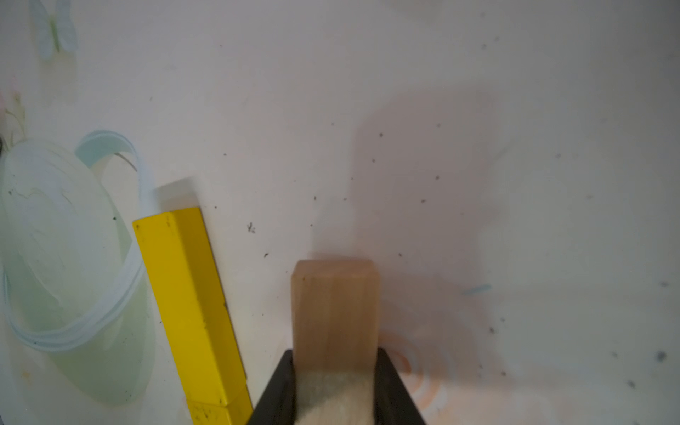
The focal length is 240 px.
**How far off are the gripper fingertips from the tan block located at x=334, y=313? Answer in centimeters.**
roughly 2.8 cm

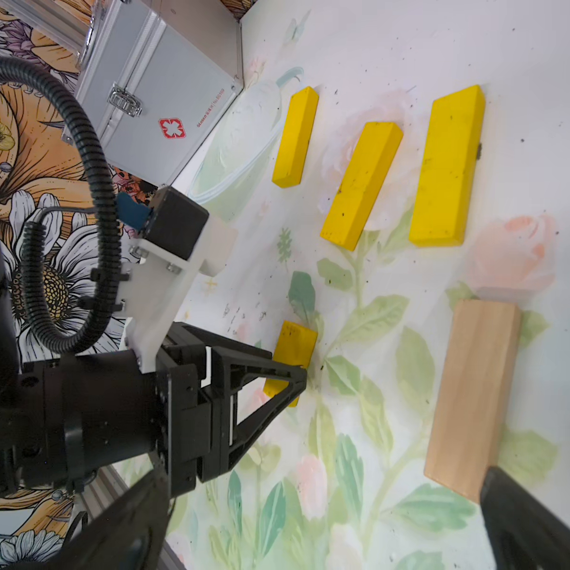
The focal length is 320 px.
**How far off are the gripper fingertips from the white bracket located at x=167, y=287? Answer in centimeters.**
roughly 14.0 cm

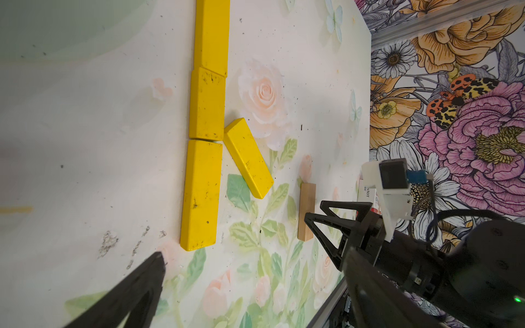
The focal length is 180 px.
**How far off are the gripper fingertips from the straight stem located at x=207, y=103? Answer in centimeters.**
roughly 12.8 cm

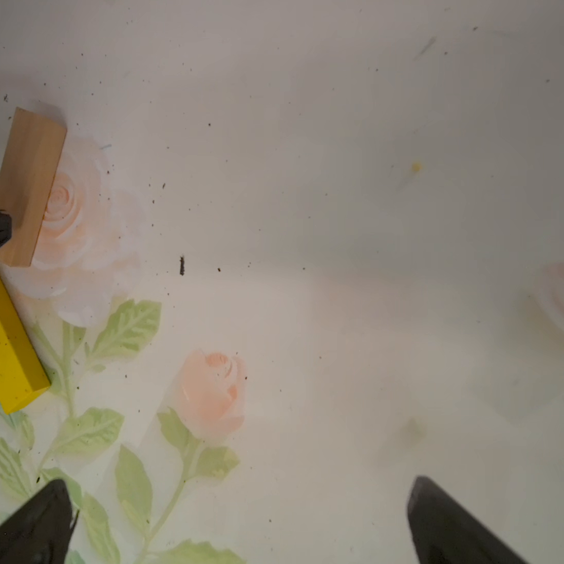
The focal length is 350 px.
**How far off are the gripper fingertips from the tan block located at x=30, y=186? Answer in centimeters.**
roughly 22.4 cm

